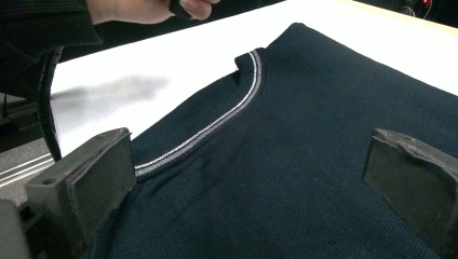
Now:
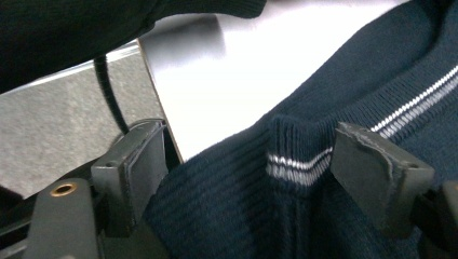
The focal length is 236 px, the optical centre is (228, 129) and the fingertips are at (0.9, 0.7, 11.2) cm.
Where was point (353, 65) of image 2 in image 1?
[184, 114]
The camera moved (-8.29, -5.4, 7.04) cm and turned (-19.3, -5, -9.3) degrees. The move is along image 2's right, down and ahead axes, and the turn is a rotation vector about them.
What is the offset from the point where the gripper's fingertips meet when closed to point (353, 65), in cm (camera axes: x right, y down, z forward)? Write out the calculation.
Same point in image 1: (184, 114)
Lens distortion: small
Without the rotation = (184, 114) rotated by (19.3, 5, 9.3) degrees = (212, 24)
Disparity in x = 212 - 353 = -141 px
Pixels from centre = 212 - 228 = -16 px
Depth = (focal length * move right - pixels from centre * move ahead) / disparity = (236 * (-8.29) - (-16) * 7.04) / (-141) = (-1956.44 - (-112.64)) / (-141) = -1843.8 / (-141) = 13.1 cm
Right of the camera = (x - centre x) * depth / focal length = (353 - 228) * 13.1 / 236 = 6.9 cm
Down from the camera = (y - centre y) * depth / focal length = (65 - 129) * 13.1 / 236 = -3.6 cm
Offset = (right, down, depth) - fingertips = (6.9, -3.6, 13.1) - (0.9, 0.7, 11.2) = (6.0, -4.3, 1.9) cm
Would the fingertips close on that exact spot? no
